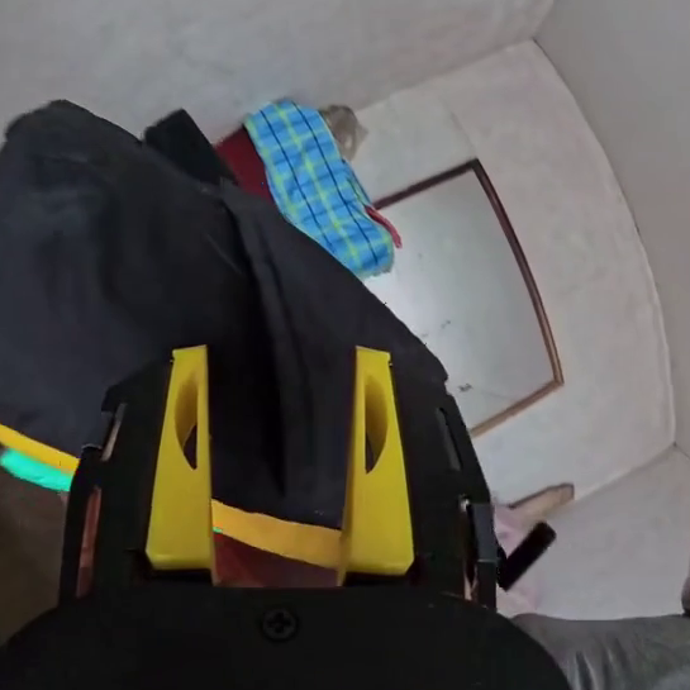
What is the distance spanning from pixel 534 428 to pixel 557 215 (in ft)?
5.124

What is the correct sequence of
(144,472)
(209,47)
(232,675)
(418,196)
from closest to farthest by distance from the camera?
(232,675), (144,472), (209,47), (418,196)

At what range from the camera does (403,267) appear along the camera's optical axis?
7.611 feet

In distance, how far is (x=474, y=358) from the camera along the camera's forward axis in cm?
246.2

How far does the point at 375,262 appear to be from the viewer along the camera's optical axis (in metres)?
1.794

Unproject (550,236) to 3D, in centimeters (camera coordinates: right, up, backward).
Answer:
(147.1, 75.1, -228.1)

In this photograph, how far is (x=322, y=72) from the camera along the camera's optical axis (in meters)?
1.506

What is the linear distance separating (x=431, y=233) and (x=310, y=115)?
1.067m

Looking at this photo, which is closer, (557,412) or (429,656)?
(429,656)

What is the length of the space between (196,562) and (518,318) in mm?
2671

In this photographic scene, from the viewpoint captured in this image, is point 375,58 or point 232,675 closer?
point 232,675

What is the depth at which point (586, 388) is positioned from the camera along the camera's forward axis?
2526mm

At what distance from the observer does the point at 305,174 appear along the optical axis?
1.686m

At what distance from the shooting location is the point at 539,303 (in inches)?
93.76

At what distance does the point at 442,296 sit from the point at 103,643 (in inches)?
96.78

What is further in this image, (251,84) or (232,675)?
(251,84)

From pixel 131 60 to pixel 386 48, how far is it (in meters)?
1.303

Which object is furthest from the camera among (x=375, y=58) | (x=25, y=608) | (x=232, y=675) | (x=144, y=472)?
(x=375, y=58)

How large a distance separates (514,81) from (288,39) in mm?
1826

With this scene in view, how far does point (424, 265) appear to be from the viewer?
91.22 inches

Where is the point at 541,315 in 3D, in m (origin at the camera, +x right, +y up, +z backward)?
(1.419, 0.210, -2.401)

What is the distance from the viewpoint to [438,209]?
2238mm

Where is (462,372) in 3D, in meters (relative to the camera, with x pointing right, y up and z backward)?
(0.837, -0.189, -2.484)
